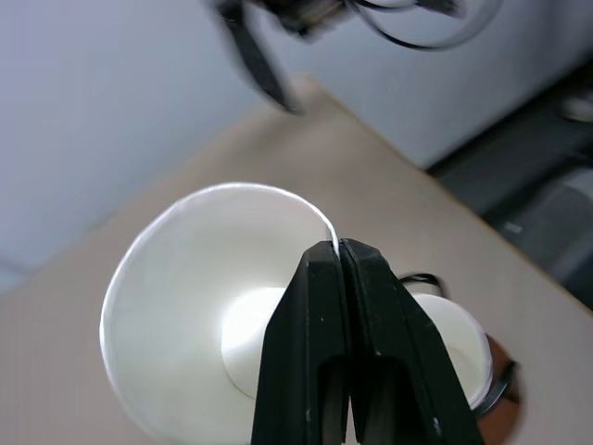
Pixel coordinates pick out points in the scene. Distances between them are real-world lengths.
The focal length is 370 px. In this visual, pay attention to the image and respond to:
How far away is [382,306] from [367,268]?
11mm

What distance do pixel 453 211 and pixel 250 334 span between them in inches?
11.45

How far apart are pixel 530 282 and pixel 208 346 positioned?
0.288m

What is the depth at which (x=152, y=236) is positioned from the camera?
110 millimetres

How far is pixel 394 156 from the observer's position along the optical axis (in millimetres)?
434

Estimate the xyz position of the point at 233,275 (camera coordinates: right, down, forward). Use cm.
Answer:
(-2.5, 2.1, 14.7)

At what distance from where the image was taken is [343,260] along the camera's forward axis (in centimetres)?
8.2

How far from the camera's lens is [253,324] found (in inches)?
5.95

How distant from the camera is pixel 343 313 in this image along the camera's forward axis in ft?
0.216

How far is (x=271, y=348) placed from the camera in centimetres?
6.4

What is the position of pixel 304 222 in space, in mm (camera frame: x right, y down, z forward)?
(2, 0, 111)

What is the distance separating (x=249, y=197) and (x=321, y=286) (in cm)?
5.2

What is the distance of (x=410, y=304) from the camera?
0.068 m

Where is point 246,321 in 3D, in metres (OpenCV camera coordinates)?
(-0.021, 0.041, 0.153)

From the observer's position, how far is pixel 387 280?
7.2 centimetres

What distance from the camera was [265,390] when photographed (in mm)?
59
